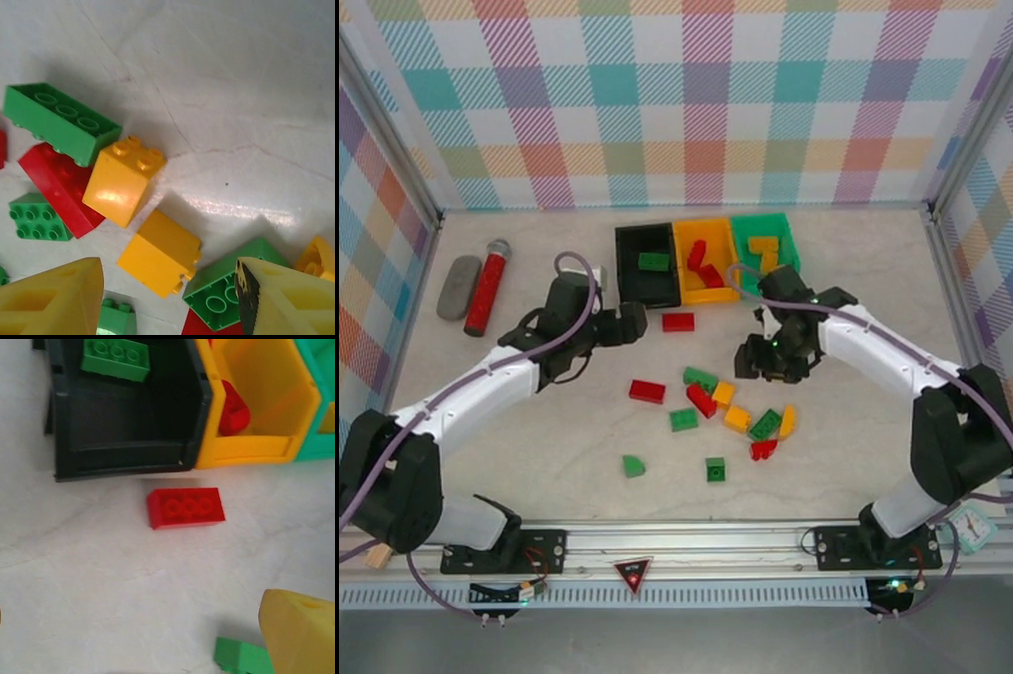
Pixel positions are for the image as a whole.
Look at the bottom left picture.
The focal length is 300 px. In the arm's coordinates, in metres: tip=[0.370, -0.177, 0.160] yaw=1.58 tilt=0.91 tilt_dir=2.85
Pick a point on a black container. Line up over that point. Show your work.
Black container: pixel (116, 426)
Spot straight below the gripper: (60, 612)
Offset right in the picture ≈ 0.039 m
Offset up in the picture ≈ 0.164 m
Picture right, in the arm's axes = (cos(yaw), sin(yaw)) = (cos(1.58), sin(1.58)) = (-0.009, 1.000)
Picture up, in the arm's axes = (-sin(yaw), cos(yaw)) = (-1.000, -0.009)
Move = offset right × picture right + offset up × picture up = 0.039 × (-0.009, 1.000) + 0.164 × (-1.000, -0.009) = (-0.164, 0.038) m
Target = tip + move = (0.370, -0.177) + (-0.164, 0.038) = (0.206, -0.139) m
Length of the move = √((-0.164)² + 0.038²) = 0.168 m
Already lined up (within 0.02 m)? 0.168 ≥ 0.02, so no
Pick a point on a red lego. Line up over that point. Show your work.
Red lego: pixel (185, 507)
Spot straight below the gripper: (60, 612)
Offset right in the picture ≈ 0.096 m
Offset up in the picture ≈ 0.084 m
Picture right, in the arm's axes = (cos(yaw), sin(yaw)) = (cos(1.58), sin(1.58)) = (-0.009, 1.000)
Picture up, in the arm's axes = (-sin(yaw), cos(yaw)) = (-1.000, -0.009)
Move = offset right × picture right + offset up × picture up = 0.096 × (-0.009, 1.000) + 0.084 × (-1.000, -0.009) = (-0.085, 0.095) m
Target = tip + move = (0.370, -0.177) + (-0.085, 0.095) = (0.285, -0.082) m
Length of the move = √((-0.085)² + 0.095²) = 0.127 m
Already lined up (within 0.02 m)? 0.127 ≥ 0.02, so no
